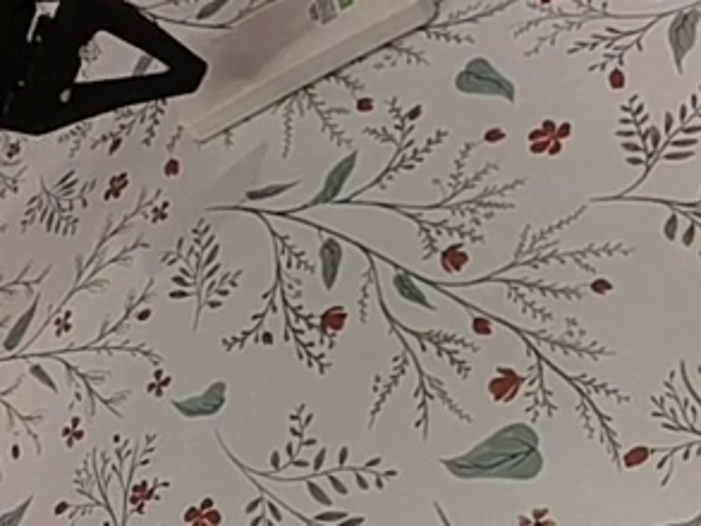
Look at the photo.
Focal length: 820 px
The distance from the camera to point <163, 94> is 33.6 cm.
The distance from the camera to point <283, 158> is 37.3 cm.
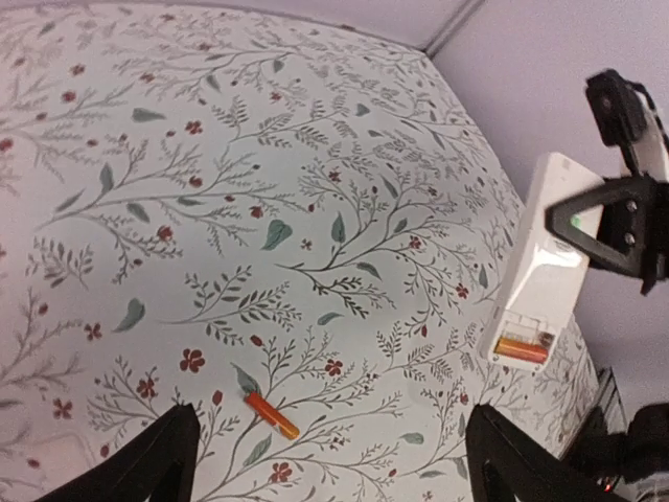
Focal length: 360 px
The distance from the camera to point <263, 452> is 20.7 cm.
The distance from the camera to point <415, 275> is 34.1 cm.
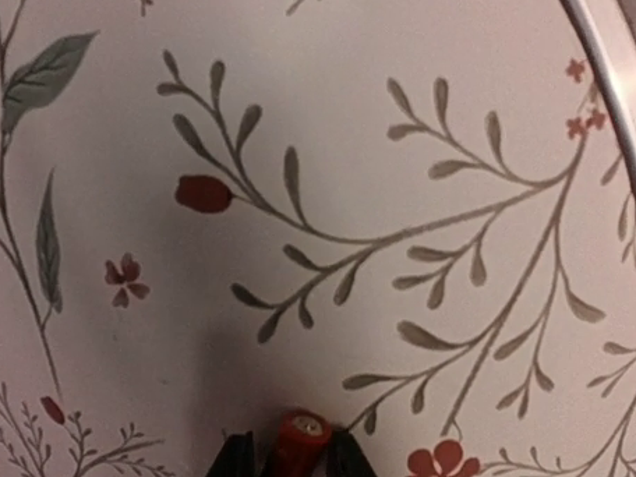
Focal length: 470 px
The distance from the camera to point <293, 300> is 9.0 cm.
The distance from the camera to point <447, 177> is 8.3 cm.
